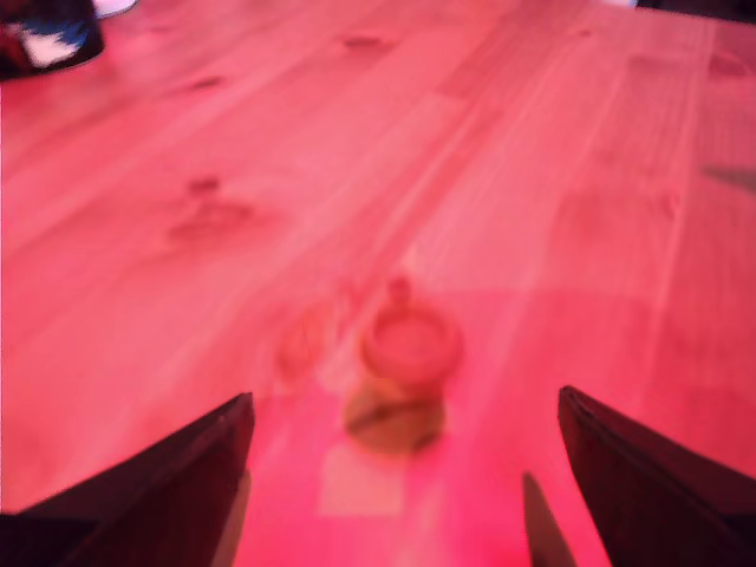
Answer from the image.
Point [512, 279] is 0.0 inches above the tabletop.
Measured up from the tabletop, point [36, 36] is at 0.9 inches.
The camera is 5.6 inches above the tabletop.
